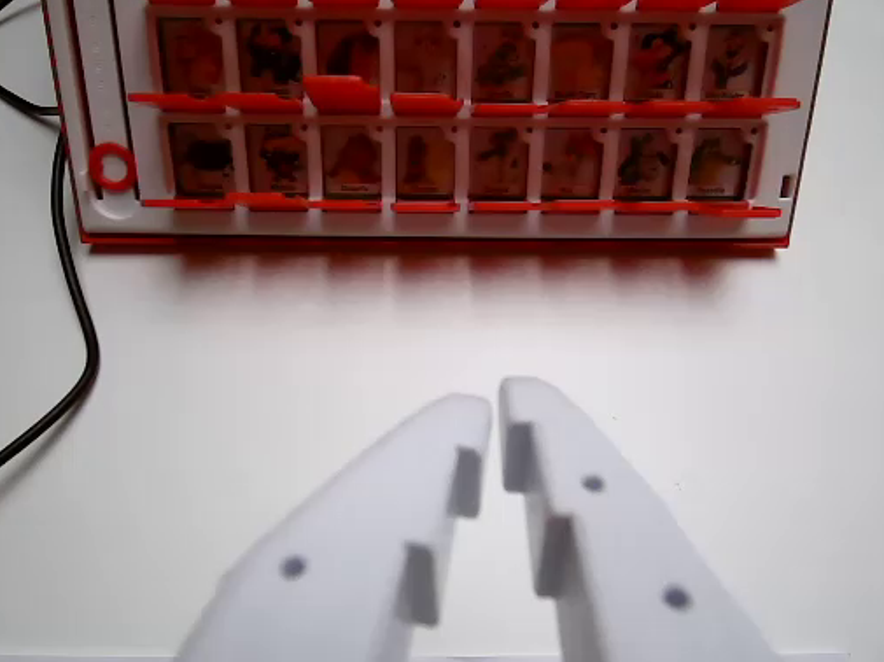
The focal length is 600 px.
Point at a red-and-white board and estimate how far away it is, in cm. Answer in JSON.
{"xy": [442, 226], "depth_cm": 26.3}
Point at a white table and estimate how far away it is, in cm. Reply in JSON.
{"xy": [846, 340], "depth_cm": 25.5}
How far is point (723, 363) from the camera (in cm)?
24.9
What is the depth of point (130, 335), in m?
0.25
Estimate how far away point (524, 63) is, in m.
0.25
